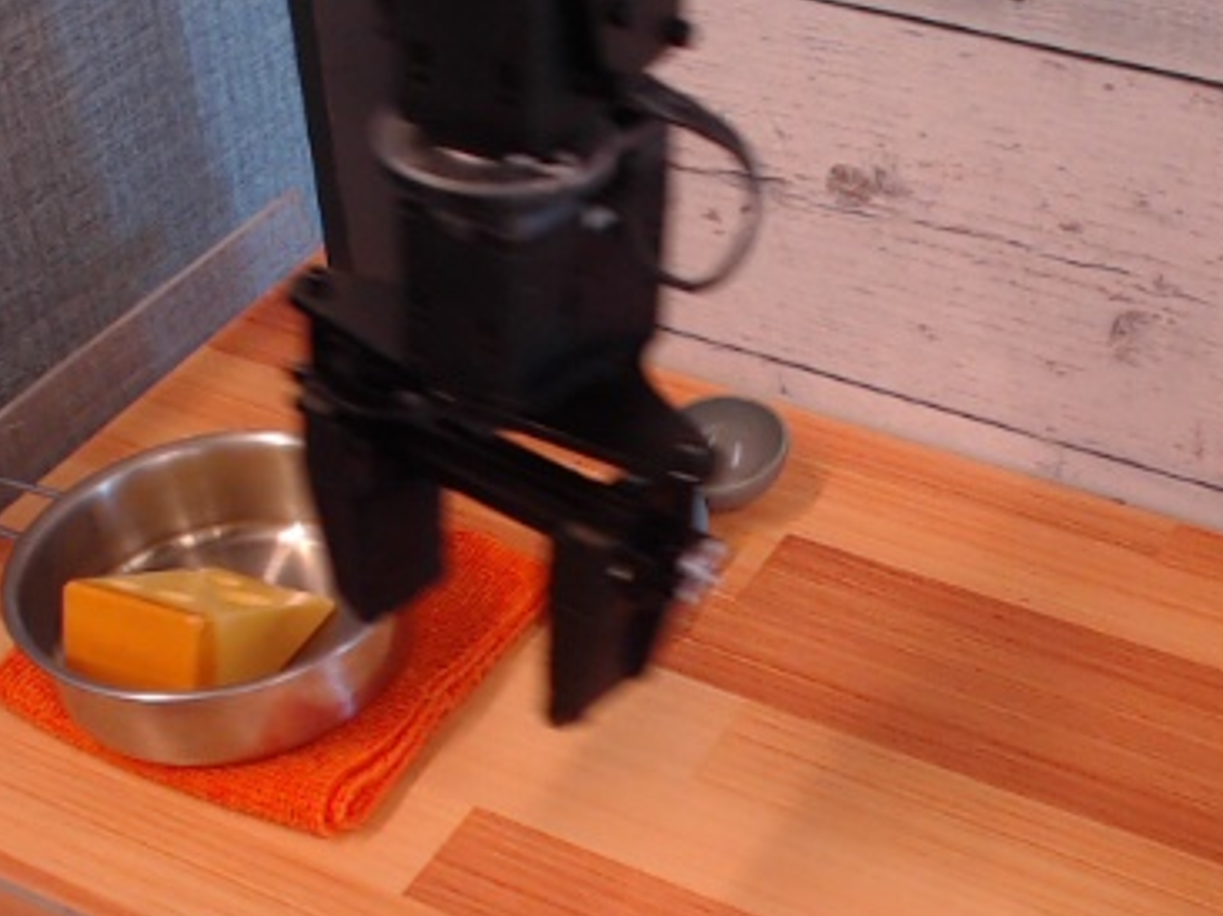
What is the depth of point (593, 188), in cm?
35.9
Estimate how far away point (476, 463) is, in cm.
38.9
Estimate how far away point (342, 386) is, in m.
0.396
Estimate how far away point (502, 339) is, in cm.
36.0
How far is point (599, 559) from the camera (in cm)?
36.9
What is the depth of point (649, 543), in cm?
37.2
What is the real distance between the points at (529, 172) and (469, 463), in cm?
6.8
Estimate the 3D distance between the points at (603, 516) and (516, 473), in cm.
2.6
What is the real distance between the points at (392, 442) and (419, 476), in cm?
1.8
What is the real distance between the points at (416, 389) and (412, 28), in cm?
8.6
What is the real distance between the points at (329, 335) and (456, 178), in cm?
7.6
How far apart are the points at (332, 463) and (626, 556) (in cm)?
6.8
